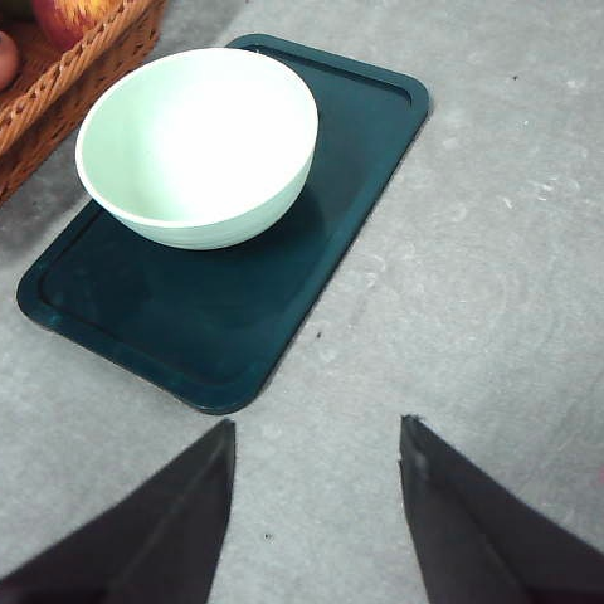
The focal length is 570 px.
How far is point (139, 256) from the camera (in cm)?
34.7
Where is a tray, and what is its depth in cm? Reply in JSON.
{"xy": [201, 324], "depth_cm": 32.0}
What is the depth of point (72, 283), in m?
0.340
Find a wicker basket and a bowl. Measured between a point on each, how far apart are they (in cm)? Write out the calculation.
Wicker basket: at (57, 87), depth ≈ 34.3 cm
Bowl: at (194, 150), depth ≈ 36.3 cm
Difference in the image plane ≈ 8.4 cm
Depth difference = 36.3 − 34.3 = 2.0 cm
Distance = √(difference in the image plane² + depth difference²) = √(8.4² + 2.0²) = 8.6 cm
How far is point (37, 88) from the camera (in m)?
0.337
